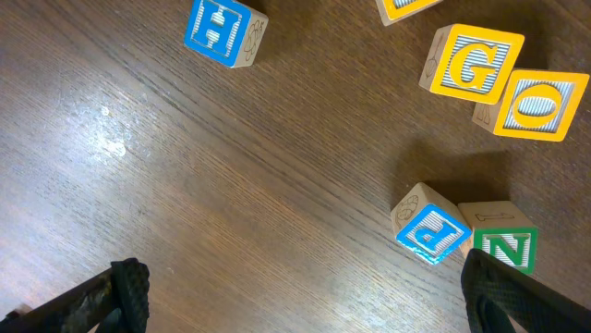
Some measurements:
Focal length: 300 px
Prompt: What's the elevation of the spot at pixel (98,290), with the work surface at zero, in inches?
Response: Its height is 5.4 inches.

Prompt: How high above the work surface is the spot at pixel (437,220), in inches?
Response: Its height is 1.2 inches.

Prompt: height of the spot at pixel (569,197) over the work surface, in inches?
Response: Its height is 0.0 inches.

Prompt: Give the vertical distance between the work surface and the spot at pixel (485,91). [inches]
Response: Its height is 1.3 inches.

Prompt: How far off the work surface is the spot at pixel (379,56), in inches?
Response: Its height is 0.0 inches.

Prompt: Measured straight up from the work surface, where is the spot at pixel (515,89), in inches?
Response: It's 1.3 inches up.

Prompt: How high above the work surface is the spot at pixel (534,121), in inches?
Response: Its height is 1.3 inches.

